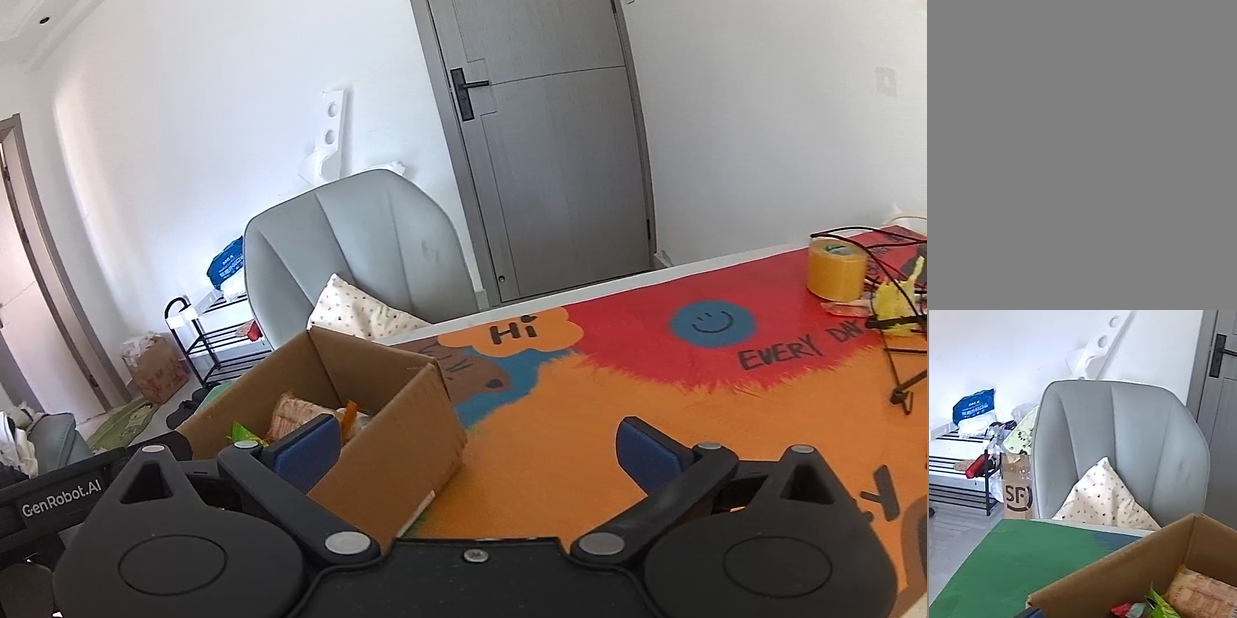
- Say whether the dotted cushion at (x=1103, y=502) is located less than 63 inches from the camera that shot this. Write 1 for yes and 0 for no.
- 1
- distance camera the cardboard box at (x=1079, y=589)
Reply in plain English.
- The camera is separated from the cardboard box at (x=1079, y=589) by 9.1 inches.
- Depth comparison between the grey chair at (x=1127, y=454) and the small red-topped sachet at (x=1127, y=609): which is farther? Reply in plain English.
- Ranking the grey chair at (x=1127, y=454) and the small red-topped sachet at (x=1127, y=609) by depth, the farther comes out as the grey chair.
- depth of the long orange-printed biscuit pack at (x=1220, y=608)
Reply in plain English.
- The camera is separated from the long orange-printed biscuit pack at (x=1220, y=608) by 8.7 inches.
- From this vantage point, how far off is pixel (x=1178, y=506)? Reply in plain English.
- The z-distance from the camera to pixel (x=1178, y=506) is 34.1 inches.
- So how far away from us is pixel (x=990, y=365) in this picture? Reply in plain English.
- From the look of it, pixel (x=990, y=365) is 73.9 inches from the camera.
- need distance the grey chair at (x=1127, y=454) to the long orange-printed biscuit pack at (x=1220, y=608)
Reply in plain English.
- The distance of the grey chair at (x=1127, y=454) from the long orange-printed biscuit pack at (x=1220, y=608) is about 26.0 inches.
